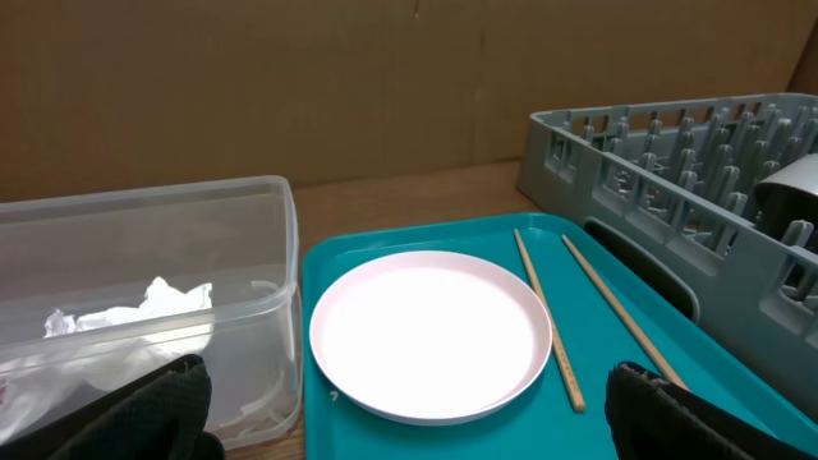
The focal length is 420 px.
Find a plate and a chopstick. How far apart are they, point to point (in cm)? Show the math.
Plate: pixel (430, 325), depth ≈ 34.4 cm
Chopstick: pixel (575, 394), depth ≈ 28.4 cm
Difference in the image plane ≈ 10.3 cm
Depth difference = 34.4 - 28.4 = 6.0 cm
Straight-line distance = √(difference in the image plane² + depth difference²) = √(10.3² + 6.0²) = 11.9 cm
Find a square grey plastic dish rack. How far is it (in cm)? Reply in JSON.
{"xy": [685, 208], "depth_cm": 34.4}
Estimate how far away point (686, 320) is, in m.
0.330
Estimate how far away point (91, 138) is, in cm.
50.3
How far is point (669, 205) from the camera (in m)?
0.363
